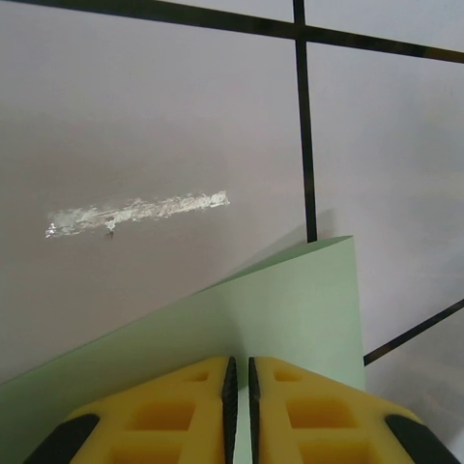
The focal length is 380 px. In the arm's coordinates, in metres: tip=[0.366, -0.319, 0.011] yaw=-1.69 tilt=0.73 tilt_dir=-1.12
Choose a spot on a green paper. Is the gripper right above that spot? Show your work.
Green paper: at (288, 308)
Where the gripper would land: (238, 371)
Error right in the image ≈ 0.016 m
Error up in the image ≈ 0.013 m
Image right, in the arm's axes = (cos(yaw), sin(yaw)) = (cos(-1.69), sin(-1.69)) = (-0.119, -0.993)
Image up, in the arm's axes = (-sin(yaw), cos(yaw)) = (0.993, -0.119)
Move = error right × image right + error up × image up = 0.016 × (-0.119, -0.993) + 0.013 × (0.993, -0.119) = (0.011, -0.017) m
Goal = tip + move = (0.366, -0.319) + (0.011, -0.017) = (0.377, -0.336) m
Length of the move = √(0.011² + (-0.017)²) = 0.02025 m
Lined up (within 0.02 m)? 0.02025 ≥ 0.02, so no
